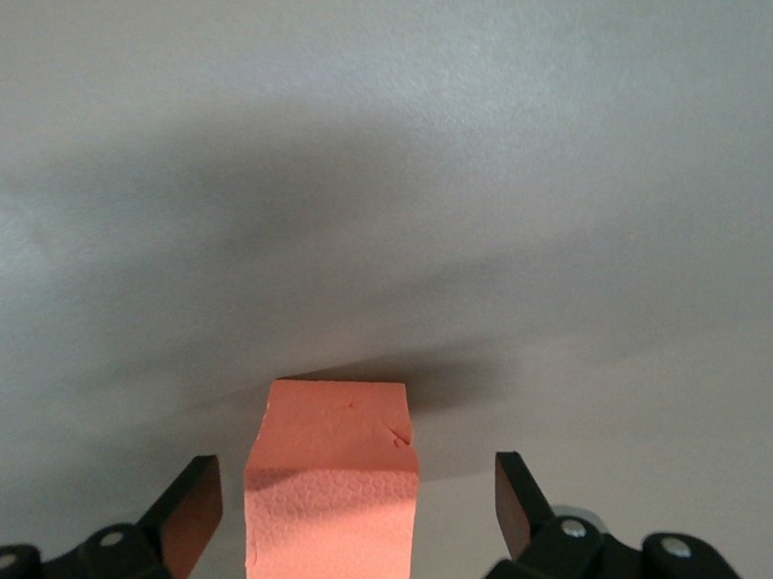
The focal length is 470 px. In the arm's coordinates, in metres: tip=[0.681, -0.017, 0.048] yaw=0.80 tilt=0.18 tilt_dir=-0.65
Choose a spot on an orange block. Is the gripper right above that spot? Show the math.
Orange block: pixel (332, 481)
Where the gripper would land: (358, 460)
Offset right in the image ≈ -0.009 m
Offset up in the image ≈ -0.005 m
Image right, in the arm's axes = (cos(yaw), sin(yaw)) = (cos(0.80), sin(0.80)) = (0.697, 0.717)
Image up, in the arm's axes = (-sin(yaw), cos(yaw)) = (-0.717, 0.697)
Move = offset right * image right + offset up * image up = -0.009 * (0.697, 0.717) + (-0.005) * (-0.717, 0.697) = (-0.003, -0.010) m
Target = tip + move = (0.681, -0.017) + (-0.003, -0.010) = (0.678, -0.027) m
Distance to move = sqrt((-0.003)^2 + (-0.010)^2) = 0.010 m
Lined up (within 0.02 m)? 0.010 < 0.02, so yes
